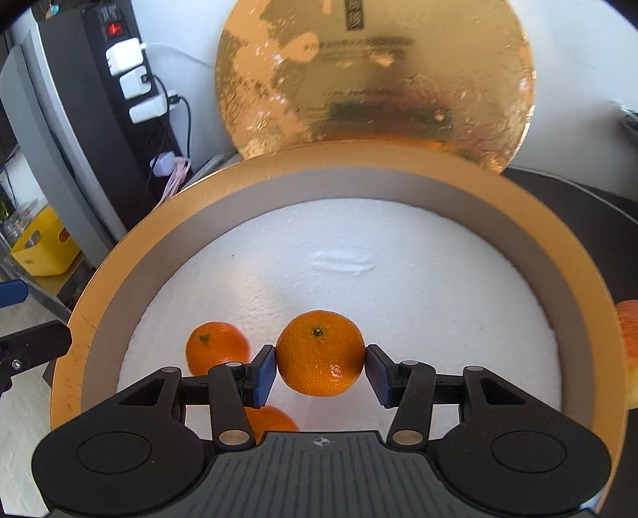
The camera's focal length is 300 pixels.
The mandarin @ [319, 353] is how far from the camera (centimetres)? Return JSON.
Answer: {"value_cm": 12.0}
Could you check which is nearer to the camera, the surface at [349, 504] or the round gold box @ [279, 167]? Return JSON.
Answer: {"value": "surface at [349, 504]"}
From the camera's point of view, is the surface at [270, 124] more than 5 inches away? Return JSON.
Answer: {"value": true}
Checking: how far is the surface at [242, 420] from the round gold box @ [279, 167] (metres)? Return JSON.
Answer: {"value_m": 0.250}
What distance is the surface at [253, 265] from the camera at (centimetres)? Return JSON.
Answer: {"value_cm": 25.4}
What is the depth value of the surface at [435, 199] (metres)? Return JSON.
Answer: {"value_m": 0.247}
